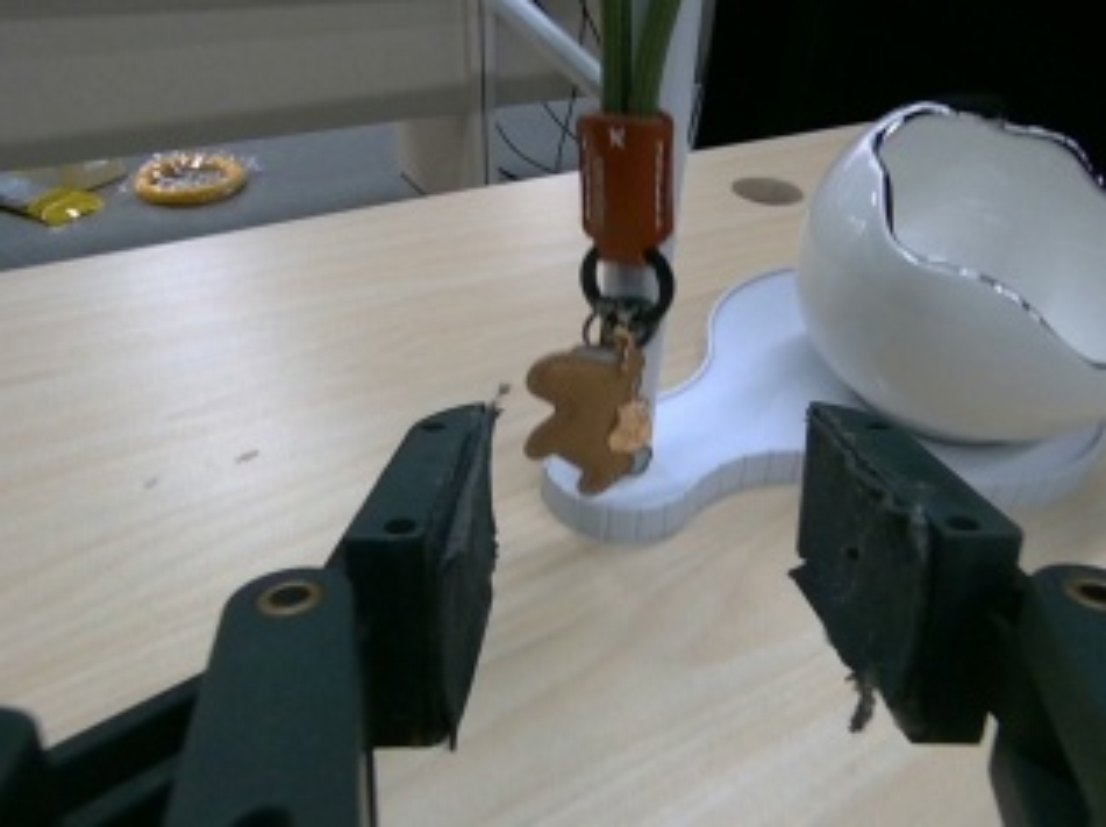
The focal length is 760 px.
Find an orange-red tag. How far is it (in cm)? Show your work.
Position in the image: (622, 137)
Endpoints: (626, 116), (626, 263)
Size in the image = 263 - 116 = 147 px
Physical size ~ 3.7 cm
Depth = focal length * physical size / size in the image = 760 * 3.7 / 147 = 19.1 cm
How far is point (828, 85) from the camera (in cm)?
117.0
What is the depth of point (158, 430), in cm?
28.9
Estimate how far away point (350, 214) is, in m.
0.453
